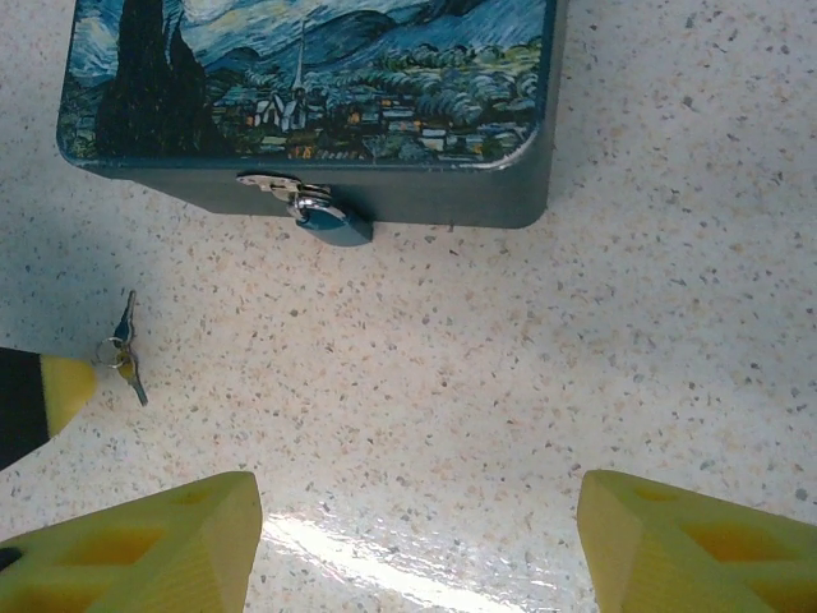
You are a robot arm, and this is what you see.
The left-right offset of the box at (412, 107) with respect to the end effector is 1 millimeter to the left.
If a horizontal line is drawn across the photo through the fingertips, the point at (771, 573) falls below it.
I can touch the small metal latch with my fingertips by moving 34 millimeters to the left, 16 millimeters up and 124 millimeters forward.
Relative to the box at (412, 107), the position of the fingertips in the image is lower.
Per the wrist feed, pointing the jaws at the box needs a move up.
